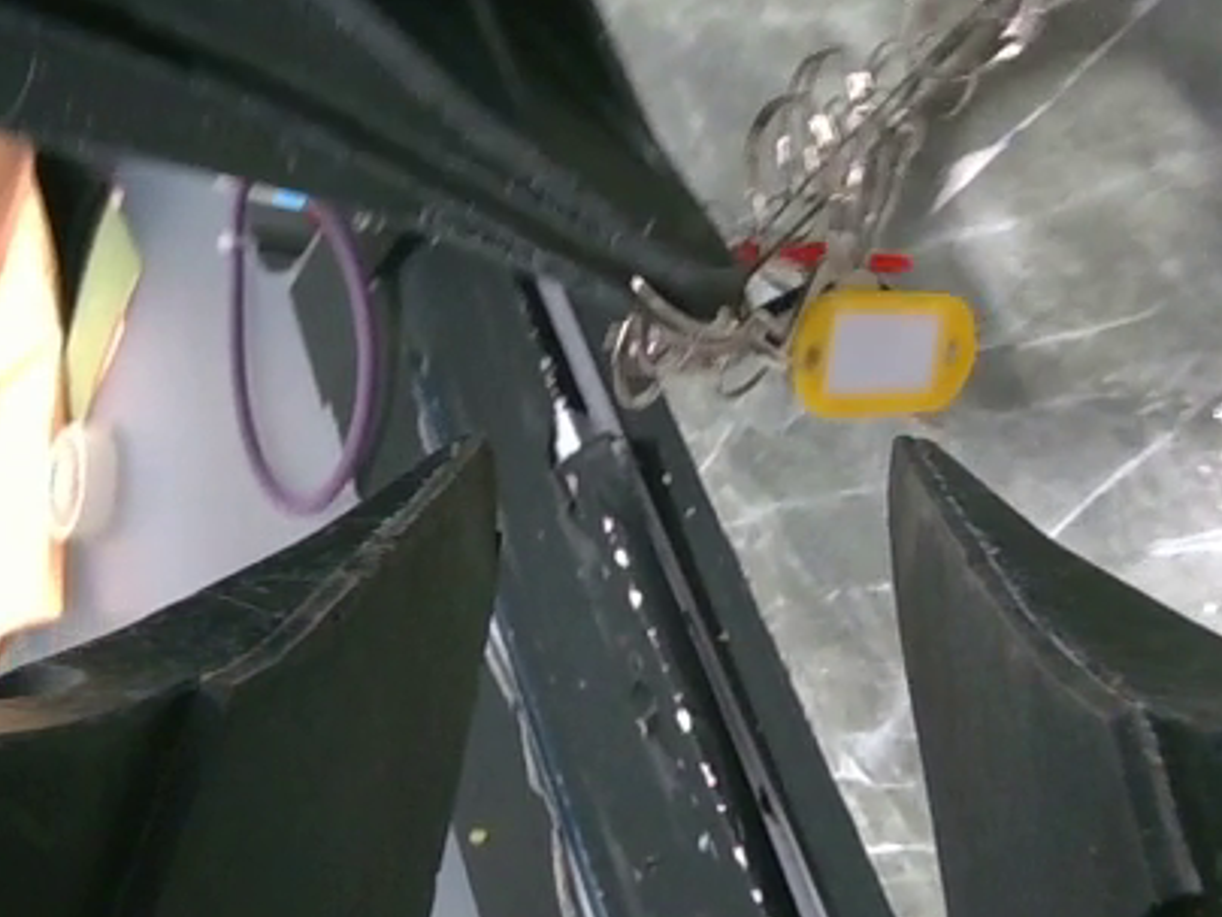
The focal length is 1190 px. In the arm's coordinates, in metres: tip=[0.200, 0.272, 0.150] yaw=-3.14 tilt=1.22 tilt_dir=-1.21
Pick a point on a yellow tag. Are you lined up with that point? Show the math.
Yellow tag: pixel (872, 352)
Going straight down, the gripper lands at: (1168, 499)
Gap right in the image ≈ -0.006 m
Gap up in the image ≈ 0.020 m
Image right, in the arm's axes = (cos(yaw), sin(yaw)) = (cos(-3.14), sin(-3.14)) = (-1.000, -0.002)
Image up, in the arm's axes = (-sin(yaw), cos(yaw)) = (0.002, -1.000)
Move = gap right · image right + gap up · image up = -0.006 · (-1.000, -0.002) + 0.020 · (0.002, -1.000) = (0.006, -0.020) m
New position = tip + move = (0.200, 0.272) + (0.006, -0.020) = (0.206, 0.252) m
Length of the move = √(0.006² + (-0.020)²) = 0.021 m
Lined up (within 0.02 m)? 0.021 ≥ 0.02, so no
